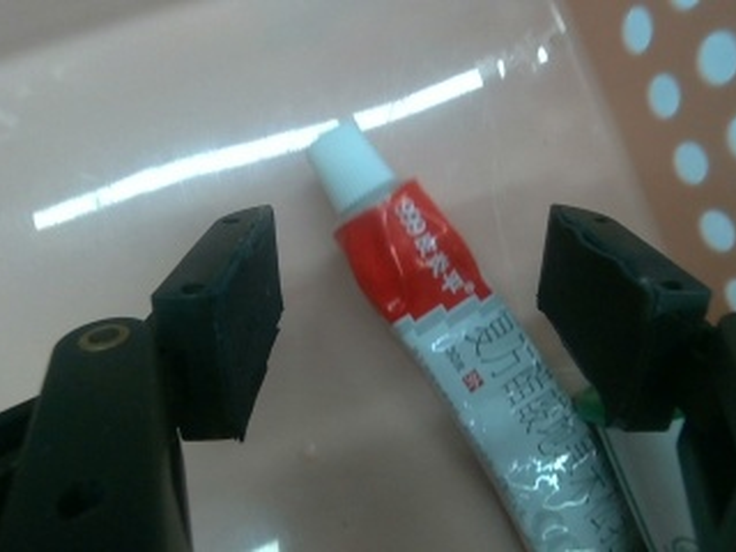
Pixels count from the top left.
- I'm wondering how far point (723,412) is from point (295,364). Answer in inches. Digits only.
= 3.3
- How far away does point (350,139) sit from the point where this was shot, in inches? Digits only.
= 4.2
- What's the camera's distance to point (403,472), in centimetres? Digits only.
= 11.8
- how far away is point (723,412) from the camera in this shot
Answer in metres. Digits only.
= 0.063
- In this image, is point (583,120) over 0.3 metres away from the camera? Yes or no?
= No
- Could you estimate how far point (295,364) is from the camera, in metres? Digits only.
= 0.119
